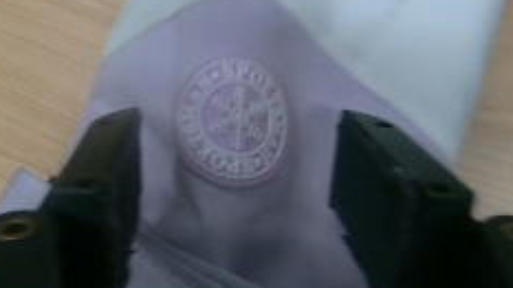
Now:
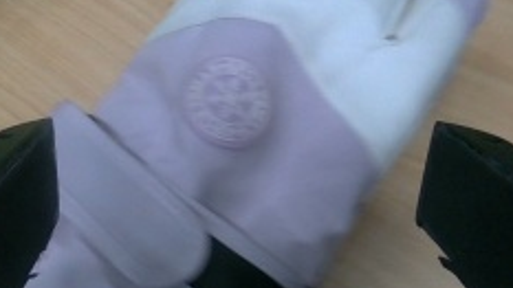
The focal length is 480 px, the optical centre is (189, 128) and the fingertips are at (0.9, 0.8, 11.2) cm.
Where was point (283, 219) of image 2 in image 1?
[331, 268]
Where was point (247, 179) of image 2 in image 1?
[282, 223]
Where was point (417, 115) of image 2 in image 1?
[478, 75]
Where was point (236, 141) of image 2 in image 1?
[259, 175]
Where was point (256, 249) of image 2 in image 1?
out of view
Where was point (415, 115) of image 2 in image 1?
[476, 76]
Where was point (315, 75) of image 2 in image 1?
[338, 53]
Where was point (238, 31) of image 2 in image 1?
[224, 16]
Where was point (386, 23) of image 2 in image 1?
out of view
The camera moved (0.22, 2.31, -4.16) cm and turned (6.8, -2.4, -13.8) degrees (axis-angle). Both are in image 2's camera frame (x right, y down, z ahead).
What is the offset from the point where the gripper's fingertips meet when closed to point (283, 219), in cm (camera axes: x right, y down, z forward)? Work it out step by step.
Same point in image 1: (331, 268)
Lens distortion: small
With the camera's turn undone = (331, 268) rotated by (-6.8, 2.4, 13.8) degrees = (313, 369)
Parallax in y = 369 - 219 = 150 px
Pixels from centre = 369 - 128 = 241 px
Depth = (focal length * move down - pixels from centre * move ahead) / parallax = (480 * 2.31 - 241 * (-4.16)) / 150 = (1108.8 - (-1002.56)) / 150 = 2111.36 / 150 = 14.1 cm
Right of the camera = (x - centre x) * depth / focal length = (283 - 189) * 14.1 / 480 = 2.8 cm
Down from the camera = (y - centre y) * depth / focal length = (219 - 128) * 14.1 / 480 = 2.7 cm
Offset = (right, down, depth) - fingertips = (2.8, 2.7, 14.1) - (0.9, 0.8, 11.2) = (1.9, 1.9, 2.9) cm
Is that point where the fingertips would close? no
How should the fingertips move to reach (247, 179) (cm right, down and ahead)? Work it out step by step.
Same point in image 1: (282, 223)
Lens distortion: small
With the camera's turn undone = (282, 223) rotated by (-6.8, 2.4, 13.8) degrees = (273, 307)
Parallax in y = 307 - 179 = 128 px
Pixels from centre = 307 - 128 = 179 px
Depth = (focal length * move down - pixels from centre * move ahead) / parallax = (480 * 2.31 - 179 * (-4.16)) / 128 = (1108.8 - (-744.64)) / 128 = 1853.44 / 128 = 14.5 cm
Right of the camera = (x - centre x) * depth / focal length = (247 - 189) * 14.5 / 480 = 1.8 cm
Down from the camera = (y - centre y) * depth / focal length = (179 - 128) * 14.5 / 480 = 1.5 cm
Offset = (right, down, depth) - fingertips = (1.8, 1.5, 14.5) - (0.9, 0.8, 11.2) = (0.9, 0.7, 3.3) cm
Is that point where the fingertips would close? no
